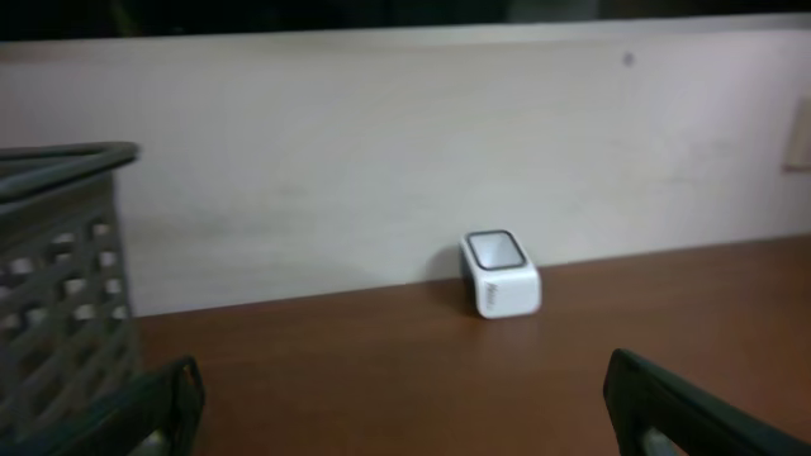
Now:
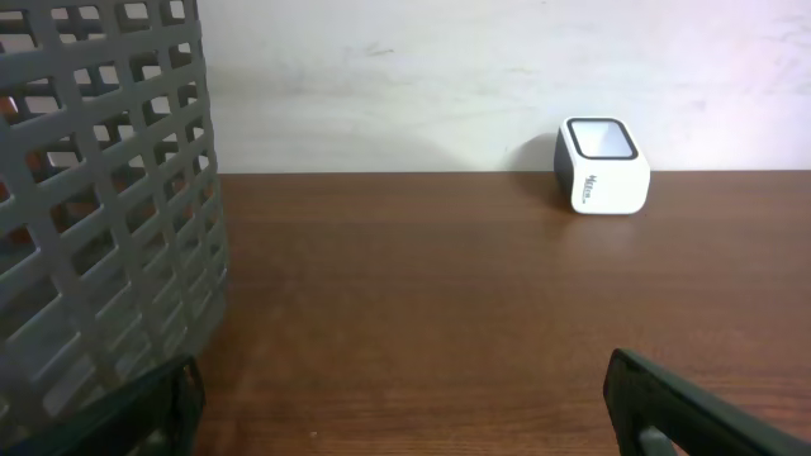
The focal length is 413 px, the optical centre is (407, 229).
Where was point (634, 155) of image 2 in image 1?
[523, 262]
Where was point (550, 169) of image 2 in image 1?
[459, 276]
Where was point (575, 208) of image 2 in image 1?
[483, 314]
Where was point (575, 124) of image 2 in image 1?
[473, 238]
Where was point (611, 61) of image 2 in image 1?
[493, 182]
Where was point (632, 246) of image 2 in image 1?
[534, 346]
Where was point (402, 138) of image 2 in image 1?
[321, 263]
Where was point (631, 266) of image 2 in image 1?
[534, 368]
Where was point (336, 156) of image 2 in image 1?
[258, 286]
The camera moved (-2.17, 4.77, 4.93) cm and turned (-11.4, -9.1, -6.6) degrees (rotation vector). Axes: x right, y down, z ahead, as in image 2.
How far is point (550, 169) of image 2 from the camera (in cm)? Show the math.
Match in image 1: (459, 276)
Lens distortion: small
Corrected for the turn = (459, 276) rotated by (11.4, 9.1, 6.6) degrees = (526, 203)
Disparity in y = 203 - 169 = 34 px
Pixels from centre = 203 - 229 = -26 px
Depth = (focal length * move down - pixels from centre * move ahead) / disparity = (413 * 4.77 - (-26) * 4.93) / 34 = (1970.01 - (-128.18)) / 34 = 2098.19 / 34 = 61.7 cm
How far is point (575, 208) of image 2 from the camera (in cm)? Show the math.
Match in image 1: (483, 314)
Lens distortion: small
Corrected for the turn = (483, 314) rotated by (11.4, 9.1, 6.6) degrees = (545, 245)
Disparity in y = 245 - 208 = 37 px
Pixels from centre = 245 - 229 = 16 px
Depth = (focal length * move down - pixels from centre * move ahead) / disparity = (413 * 4.77 - 16 * 4.93) / 37 = (1970.01 - 78.88) / 37 = 1891.13 / 37 = 51.1 cm
